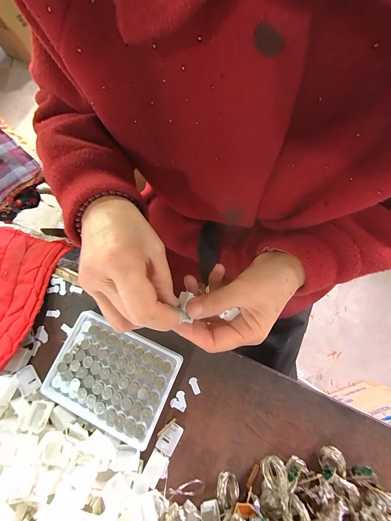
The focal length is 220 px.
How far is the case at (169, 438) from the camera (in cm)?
23.0
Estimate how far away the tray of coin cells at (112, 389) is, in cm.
24.0
